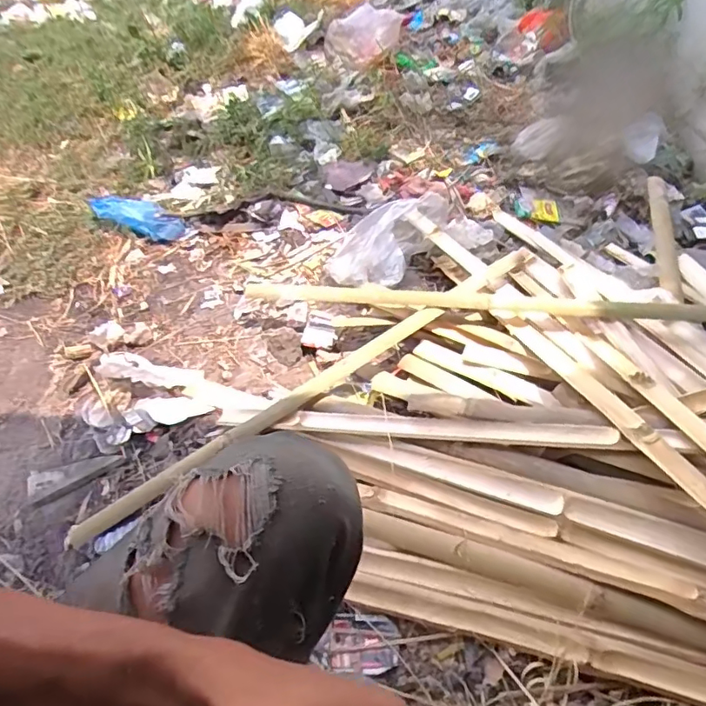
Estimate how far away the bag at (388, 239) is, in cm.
125.5
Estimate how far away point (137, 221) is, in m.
1.349
